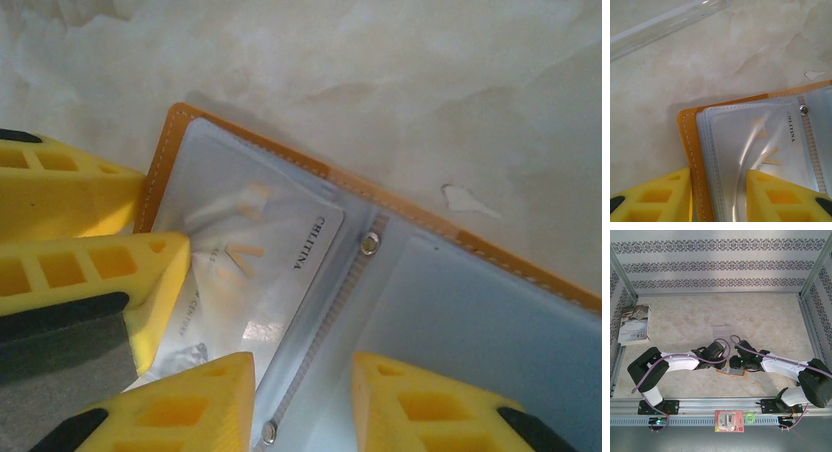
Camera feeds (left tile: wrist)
- In gripper-forward terms, how far away is the pale card at (274,264) from the tips (millimetres)? Answer in JSON.
- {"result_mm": 32}
- In gripper-forward terms, how far away is the holder at (470,321) from the tips (millimetres)? Answer in JSON.
- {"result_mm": 8}
- By how much, and which way, is the holder at (470,321) off to the side of the gripper (millimetres)? Answer in JSON. Positive means right.
- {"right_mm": 44}
- In its own camera frame, must the tool tip rise or drop to point straight at the pale card at (274,264)? Answer in JSON.
- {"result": "up"}
- L/R offset to the pale card at (274,264) from the tips (millimetres)? Answer in JSON. Positive means right.
- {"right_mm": -9}
- What vertical offset, in the gripper frame, lies between the holder at (470,321) and the gripper's approach axis (millimetres)? Answer in JSON. Use signs: + is up.
- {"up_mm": 9}
